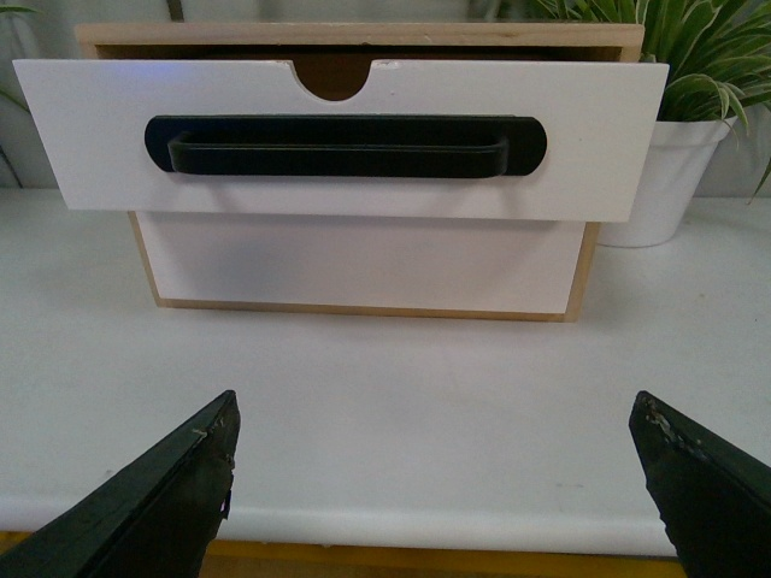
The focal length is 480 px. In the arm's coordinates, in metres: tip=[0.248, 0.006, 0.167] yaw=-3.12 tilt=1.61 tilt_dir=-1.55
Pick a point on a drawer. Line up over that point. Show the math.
Drawer: pixel (342, 200)
Going straight down, the gripper lands: below the picture
Error right in the picture ~ -0.033 m
Error up in the picture ~ 0.185 m
Picture right, in the arm's axes = (cos(yaw), sin(yaw)) = (cos(-3.12), sin(-3.12)) = (-1.000, -0.022)
Picture up, in the arm's axes = (-sin(yaw), cos(yaw)) = (0.022, -1.000)
Move = error right * picture right + error up * picture up = -0.033 * (-1.000, -0.022) + 0.185 * (0.022, -1.000) = (0.037, -0.184) m
Goal = tip + move = (0.248, 0.006) + (0.037, -0.184) = (0.285, -0.178) m
Length of the move = sqrt(0.037**2 + (-0.184)**2) = 0.188 m
Lined up already (within 0.02 m)? 0.188 >= 0.02, so no
